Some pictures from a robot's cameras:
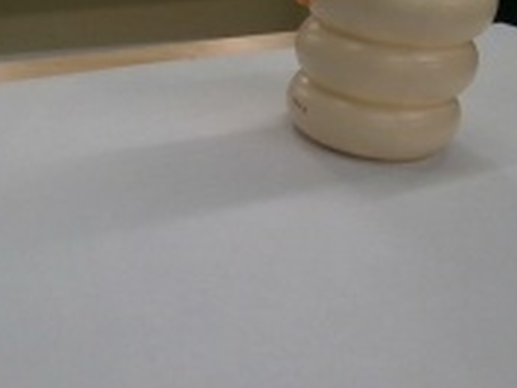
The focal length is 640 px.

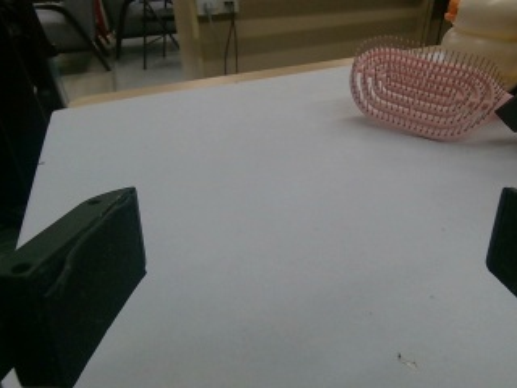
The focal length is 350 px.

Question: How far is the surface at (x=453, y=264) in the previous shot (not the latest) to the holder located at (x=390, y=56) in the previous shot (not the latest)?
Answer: 11.7 cm

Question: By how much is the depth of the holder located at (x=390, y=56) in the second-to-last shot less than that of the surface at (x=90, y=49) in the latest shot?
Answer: 272.1 cm

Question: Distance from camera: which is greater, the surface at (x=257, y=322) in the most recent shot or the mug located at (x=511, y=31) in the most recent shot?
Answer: the mug located at (x=511, y=31) in the most recent shot

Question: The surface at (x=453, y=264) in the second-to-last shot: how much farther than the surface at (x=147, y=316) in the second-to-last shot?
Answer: 5.9 cm

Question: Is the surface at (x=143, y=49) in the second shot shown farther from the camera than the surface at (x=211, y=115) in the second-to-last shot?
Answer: yes

